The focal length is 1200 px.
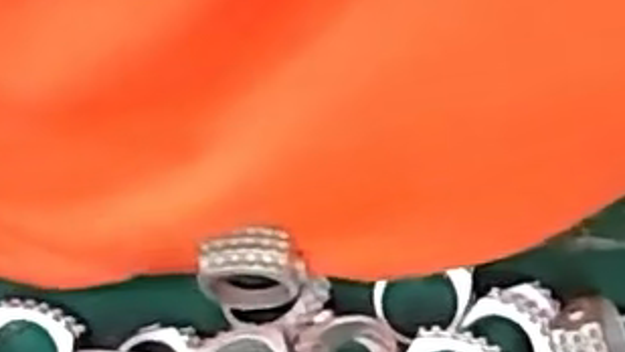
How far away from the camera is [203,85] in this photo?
213 millimetres

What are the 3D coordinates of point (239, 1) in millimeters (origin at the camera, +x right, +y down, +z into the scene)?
(-12, -29, 199)

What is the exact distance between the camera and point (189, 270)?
278mm

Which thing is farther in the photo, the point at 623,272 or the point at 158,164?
the point at 623,272

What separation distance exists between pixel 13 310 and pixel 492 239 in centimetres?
11.3

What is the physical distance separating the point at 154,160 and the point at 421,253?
0.229 feet

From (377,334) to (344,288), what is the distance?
16 mm

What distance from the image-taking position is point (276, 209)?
0.249m

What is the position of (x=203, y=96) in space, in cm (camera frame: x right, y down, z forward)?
(-1.9, -1.4, 21.6)

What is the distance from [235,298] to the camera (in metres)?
0.280

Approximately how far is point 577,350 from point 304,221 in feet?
0.216

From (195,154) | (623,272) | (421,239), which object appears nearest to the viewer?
(195,154)

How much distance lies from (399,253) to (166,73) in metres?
0.082

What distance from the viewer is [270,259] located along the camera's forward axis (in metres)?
0.269

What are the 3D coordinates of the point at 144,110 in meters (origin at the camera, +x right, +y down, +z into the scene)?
(-0.030, -0.012, 0.218)

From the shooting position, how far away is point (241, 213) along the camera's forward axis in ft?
0.824

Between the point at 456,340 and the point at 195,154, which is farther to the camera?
the point at 456,340

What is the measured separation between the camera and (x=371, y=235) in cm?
26.0

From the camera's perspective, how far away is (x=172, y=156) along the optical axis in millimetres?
230

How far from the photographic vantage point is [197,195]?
243 millimetres

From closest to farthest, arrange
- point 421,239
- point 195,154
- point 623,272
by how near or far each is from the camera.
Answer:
point 195,154 → point 421,239 → point 623,272
